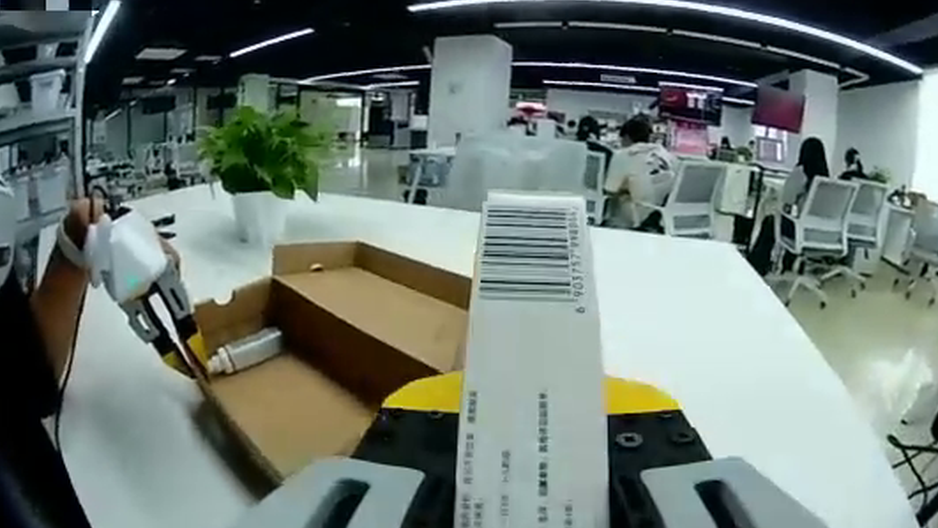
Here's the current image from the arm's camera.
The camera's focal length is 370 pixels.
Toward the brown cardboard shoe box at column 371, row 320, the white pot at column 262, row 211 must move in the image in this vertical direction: down.
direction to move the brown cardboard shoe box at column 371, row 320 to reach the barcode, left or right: right
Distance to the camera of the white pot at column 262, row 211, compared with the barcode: farther.
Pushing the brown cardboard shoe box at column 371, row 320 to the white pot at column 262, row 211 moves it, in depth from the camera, farther
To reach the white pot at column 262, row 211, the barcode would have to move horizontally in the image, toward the left.
